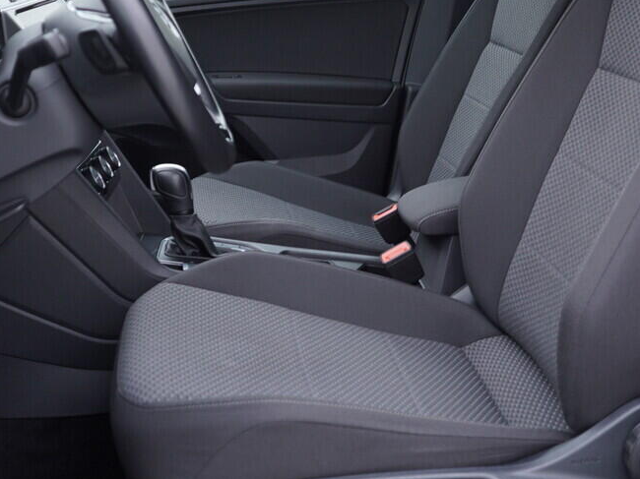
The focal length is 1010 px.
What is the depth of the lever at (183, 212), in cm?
147.7
